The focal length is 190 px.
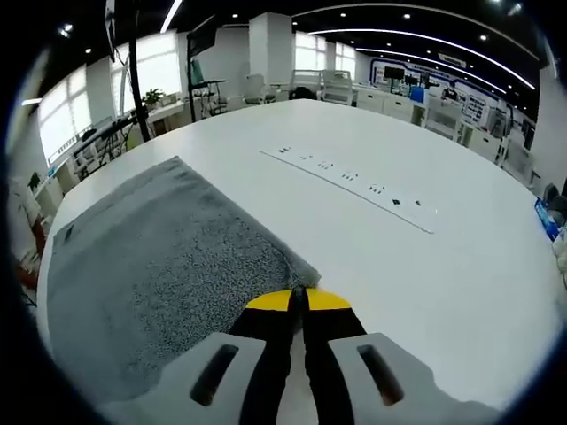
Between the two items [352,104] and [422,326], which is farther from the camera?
[352,104]

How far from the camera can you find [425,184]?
237mm

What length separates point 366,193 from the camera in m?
0.22

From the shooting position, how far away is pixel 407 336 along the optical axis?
8.8 centimetres

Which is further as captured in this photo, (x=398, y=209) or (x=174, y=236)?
(x=398, y=209)

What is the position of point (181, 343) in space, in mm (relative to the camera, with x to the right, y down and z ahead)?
(-77, 95, 85)

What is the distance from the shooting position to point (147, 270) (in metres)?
0.12

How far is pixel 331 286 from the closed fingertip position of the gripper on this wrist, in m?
0.02

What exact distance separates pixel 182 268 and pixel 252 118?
1.709 feet

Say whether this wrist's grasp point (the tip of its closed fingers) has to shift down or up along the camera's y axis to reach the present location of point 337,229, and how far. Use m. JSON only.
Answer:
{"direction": "up", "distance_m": 0.033}

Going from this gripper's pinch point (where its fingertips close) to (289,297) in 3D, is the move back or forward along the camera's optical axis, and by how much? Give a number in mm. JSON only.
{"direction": "back", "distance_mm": 31}

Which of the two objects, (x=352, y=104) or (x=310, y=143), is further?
(x=352, y=104)

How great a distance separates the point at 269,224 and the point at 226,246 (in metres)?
0.05

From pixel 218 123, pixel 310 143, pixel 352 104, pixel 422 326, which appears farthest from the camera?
pixel 352 104

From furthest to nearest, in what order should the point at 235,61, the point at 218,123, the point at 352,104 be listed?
the point at 235,61 → the point at 352,104 → the point at 218,123

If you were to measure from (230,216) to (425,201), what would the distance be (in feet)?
0.79

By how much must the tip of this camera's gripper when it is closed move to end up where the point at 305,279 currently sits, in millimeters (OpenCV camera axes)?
(-2, -5, -7)

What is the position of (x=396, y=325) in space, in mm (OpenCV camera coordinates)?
(74, 85, 97)

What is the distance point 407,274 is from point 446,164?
1.108 feet

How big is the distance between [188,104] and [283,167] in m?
2.13

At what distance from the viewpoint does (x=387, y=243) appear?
0.511 feet

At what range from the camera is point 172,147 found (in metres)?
0.38

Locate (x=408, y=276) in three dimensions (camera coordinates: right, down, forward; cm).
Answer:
(9.8, 5.9, 12.7)

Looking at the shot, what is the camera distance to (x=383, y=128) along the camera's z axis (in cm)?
46.4

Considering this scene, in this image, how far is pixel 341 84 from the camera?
2.18m

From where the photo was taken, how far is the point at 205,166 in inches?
11.13

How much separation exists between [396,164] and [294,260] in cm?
26.1
